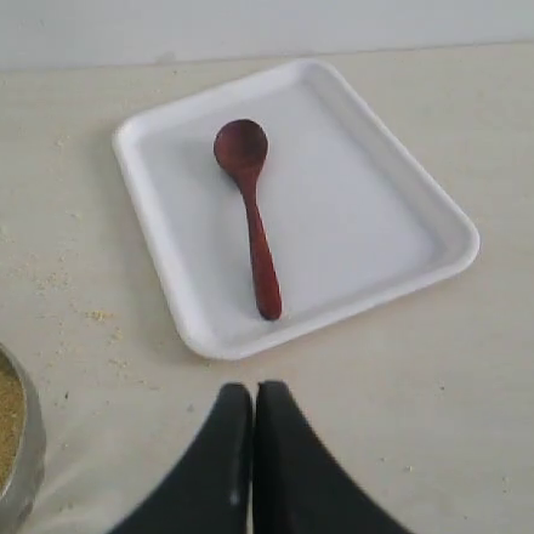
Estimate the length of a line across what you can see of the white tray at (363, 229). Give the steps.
Actual size: about 19.4 cm
Opposite edges: (150, 250), (410, 156)
Apparent size = sqrt((410 - 150)^2 + (250 - 156)^2) = 276 px
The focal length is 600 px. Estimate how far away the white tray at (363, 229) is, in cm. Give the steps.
Distance from the camera = focal length * actual size / apparent size = 600 * 19.4 / 276 = 42.2 cm
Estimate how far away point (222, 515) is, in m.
0.072
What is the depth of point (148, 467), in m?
0.318
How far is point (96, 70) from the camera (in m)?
0.578
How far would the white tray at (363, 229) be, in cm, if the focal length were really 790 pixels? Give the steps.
Distance from the camera = focal length * actual size / apparent size = 790 * 19.4 / 276 = 55.5 cm
